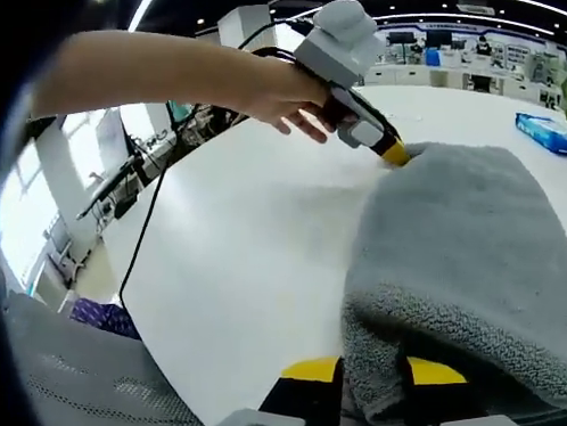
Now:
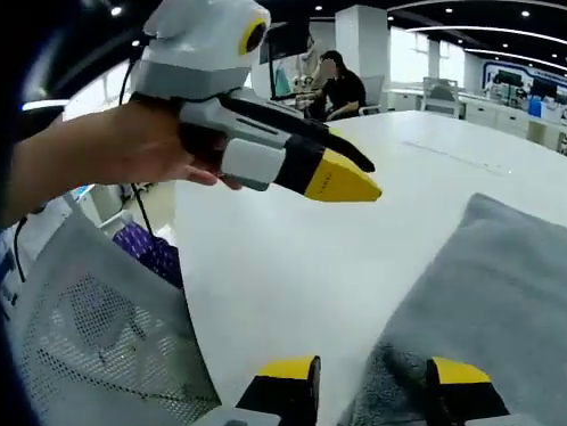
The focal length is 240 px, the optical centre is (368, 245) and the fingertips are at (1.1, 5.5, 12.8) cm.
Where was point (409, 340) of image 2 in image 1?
[377, 286]
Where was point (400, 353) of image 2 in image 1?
[370, 304]
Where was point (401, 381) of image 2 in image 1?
[385, 334]
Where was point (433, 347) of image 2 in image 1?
[404, 286]
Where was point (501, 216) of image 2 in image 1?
[427, 152]
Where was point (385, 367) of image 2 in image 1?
[362, 326]
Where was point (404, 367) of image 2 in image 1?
[381, 316]
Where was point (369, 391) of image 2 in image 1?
[357, 358]
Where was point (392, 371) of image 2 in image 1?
[371, 328]
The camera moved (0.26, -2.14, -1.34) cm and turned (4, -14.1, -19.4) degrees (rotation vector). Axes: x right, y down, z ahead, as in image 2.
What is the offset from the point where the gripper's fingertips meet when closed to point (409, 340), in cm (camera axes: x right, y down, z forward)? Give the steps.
Same point in image 1: (377, 286)
Lens distortion: too large to triangulate
Depth ~ 16.6 cm
Right of the camera ~ 3.0 cm
Down from the camera ~ 7.0 cm
From the fingertips = (right, down, depth) - fingertips = (3.0, 7.0, 16.6) - (1.1, 5.5, 12.8) = (1.9, 1.5, 3.8) cm
Between the fingers? no
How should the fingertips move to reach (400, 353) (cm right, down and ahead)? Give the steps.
Same point in image 1: (370, 304)
Lens distortion: too large to triangulate
Depth ~ 15.5 cm
Right of the camera ~ 2.2 cm
Down from the camera ~ 7.6 cm
From the fingertips = (right, down, depth) - fingertips = (2.2, 7.6, 15.5) - (1.1, 5.5, 12.8) = (1.1, 2.1, 2.7) cm
Between the fingers? no
